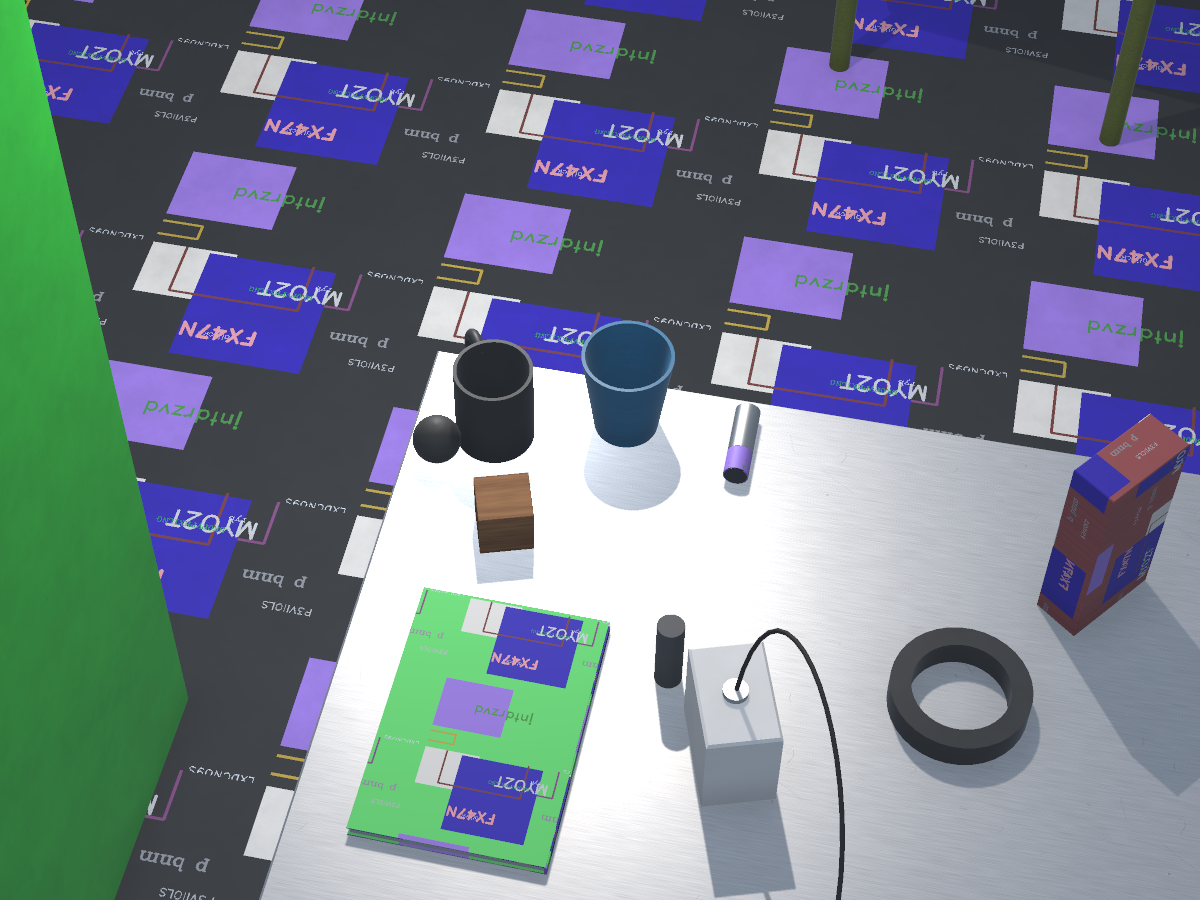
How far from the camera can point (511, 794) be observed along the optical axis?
1724mm

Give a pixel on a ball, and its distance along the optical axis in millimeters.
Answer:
[436,439], 1898 millimeters

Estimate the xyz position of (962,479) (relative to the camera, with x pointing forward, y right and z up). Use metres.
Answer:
(1.924, 0.297, -0.024)

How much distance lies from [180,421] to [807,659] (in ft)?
4.71

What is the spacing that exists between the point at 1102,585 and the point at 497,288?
1.30 metres

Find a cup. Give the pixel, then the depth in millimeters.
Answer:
[627,368], 1946 millimeters

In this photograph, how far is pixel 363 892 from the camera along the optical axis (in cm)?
168.4

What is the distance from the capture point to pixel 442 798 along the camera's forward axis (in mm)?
1721

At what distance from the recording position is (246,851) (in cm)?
245.8

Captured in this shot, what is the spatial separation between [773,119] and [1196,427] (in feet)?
2.35

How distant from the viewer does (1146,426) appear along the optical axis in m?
1.74

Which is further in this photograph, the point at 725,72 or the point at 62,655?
the point at 725,72

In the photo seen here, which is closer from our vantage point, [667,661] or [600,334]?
[667,661]

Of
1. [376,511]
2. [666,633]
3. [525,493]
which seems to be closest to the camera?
[666,633]

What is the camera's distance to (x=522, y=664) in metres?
1.79

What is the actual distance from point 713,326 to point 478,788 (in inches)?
50.43

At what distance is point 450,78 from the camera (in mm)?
3195

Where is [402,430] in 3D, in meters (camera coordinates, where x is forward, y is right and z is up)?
(2.812, -0.237, 0.023)

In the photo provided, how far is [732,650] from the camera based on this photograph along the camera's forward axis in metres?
1.72
